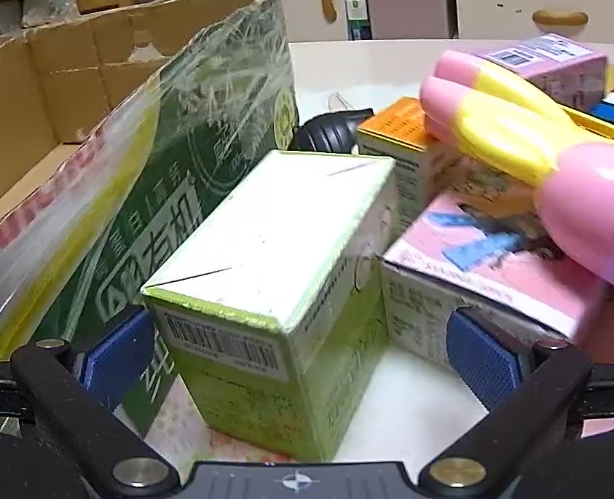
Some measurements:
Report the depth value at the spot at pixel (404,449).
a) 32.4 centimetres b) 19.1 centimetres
b) 19.1 centimetres

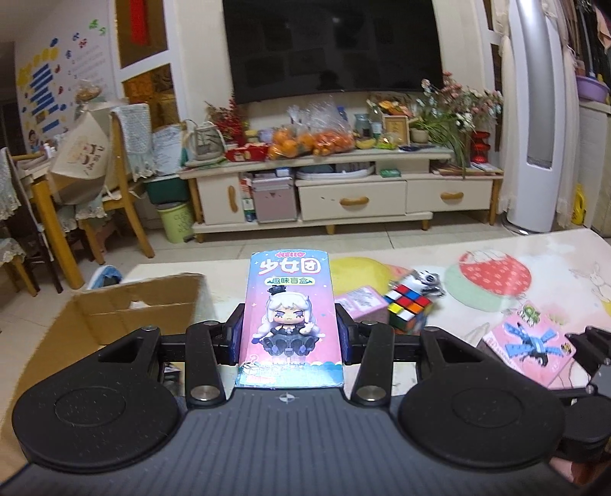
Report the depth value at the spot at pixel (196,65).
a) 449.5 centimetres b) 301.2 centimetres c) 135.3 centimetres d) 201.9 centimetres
c) 135.3 centimetres

